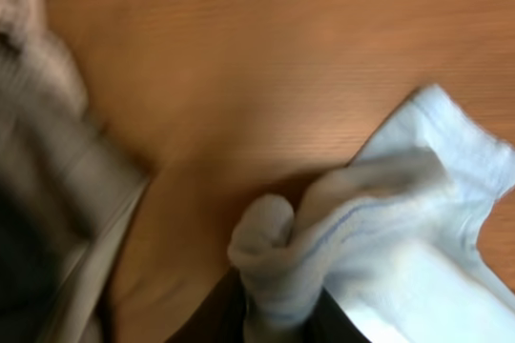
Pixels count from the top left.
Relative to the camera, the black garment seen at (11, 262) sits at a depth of 129 mm.
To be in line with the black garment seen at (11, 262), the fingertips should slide 108 mm to the left.
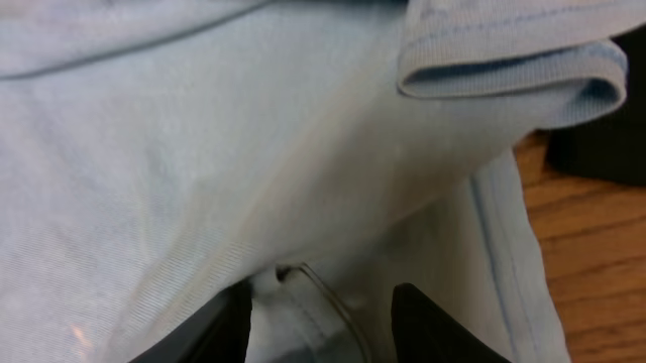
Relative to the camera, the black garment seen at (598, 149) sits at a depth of 96 mm.
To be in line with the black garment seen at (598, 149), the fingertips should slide 83 mm to the right.
